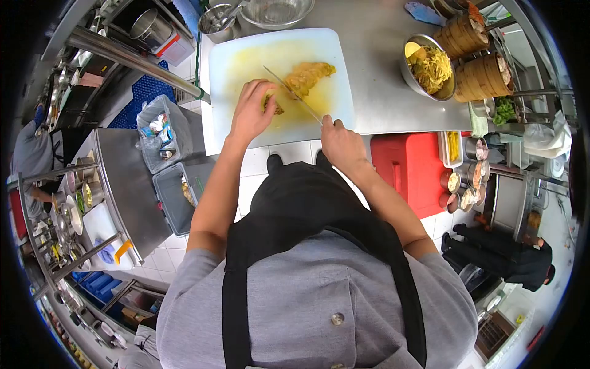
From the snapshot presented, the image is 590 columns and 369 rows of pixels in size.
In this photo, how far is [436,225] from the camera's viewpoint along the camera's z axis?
152.2 cm

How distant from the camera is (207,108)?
0.47 m

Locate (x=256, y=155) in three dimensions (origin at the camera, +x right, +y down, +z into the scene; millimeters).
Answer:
(-289, -143, 1323)

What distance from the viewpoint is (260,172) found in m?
1.36

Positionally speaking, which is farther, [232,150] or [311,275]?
[232,150]

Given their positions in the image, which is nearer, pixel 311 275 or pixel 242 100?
pixel 311 275

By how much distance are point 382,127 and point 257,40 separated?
17.64 inches

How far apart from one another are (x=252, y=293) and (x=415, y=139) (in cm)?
96.7

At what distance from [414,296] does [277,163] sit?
124.7cm

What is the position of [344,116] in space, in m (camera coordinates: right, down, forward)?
(0.127, -0.161, 0.486)

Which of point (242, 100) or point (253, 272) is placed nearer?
point (253, 272)

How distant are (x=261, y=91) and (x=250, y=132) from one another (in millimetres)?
87

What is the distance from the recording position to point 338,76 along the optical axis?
1.526ft

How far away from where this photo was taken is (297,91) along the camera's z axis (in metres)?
0.47

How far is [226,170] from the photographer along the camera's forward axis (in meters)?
0.36

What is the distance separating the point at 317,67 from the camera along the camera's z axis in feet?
1.48

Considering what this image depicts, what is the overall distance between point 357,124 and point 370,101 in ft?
0.28

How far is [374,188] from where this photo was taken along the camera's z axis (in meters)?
0.35

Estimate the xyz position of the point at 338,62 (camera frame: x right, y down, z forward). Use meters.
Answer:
(0.117, -0.322, 0.459)

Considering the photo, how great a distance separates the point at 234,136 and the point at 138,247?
2.406 feet

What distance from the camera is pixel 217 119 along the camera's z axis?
475 mm
